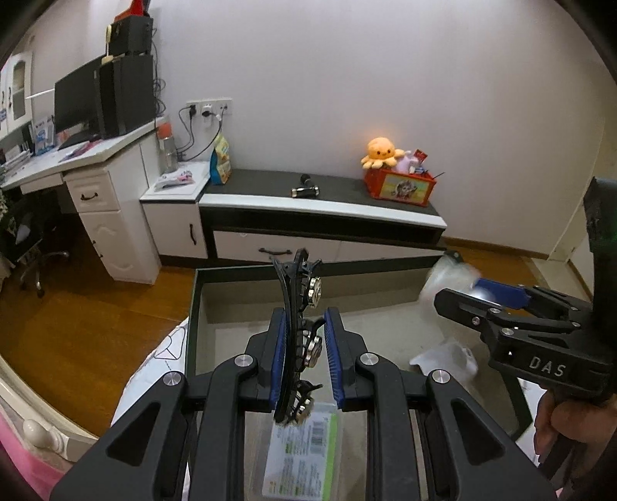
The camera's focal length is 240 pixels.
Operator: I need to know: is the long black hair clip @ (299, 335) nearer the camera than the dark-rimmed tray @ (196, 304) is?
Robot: yes
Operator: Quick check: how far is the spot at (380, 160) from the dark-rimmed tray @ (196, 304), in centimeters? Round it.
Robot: 105
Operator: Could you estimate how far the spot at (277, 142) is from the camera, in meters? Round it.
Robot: 1.11
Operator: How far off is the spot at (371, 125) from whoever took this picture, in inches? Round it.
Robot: 41
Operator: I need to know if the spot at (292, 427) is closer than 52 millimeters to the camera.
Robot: no
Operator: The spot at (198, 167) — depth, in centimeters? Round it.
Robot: 107
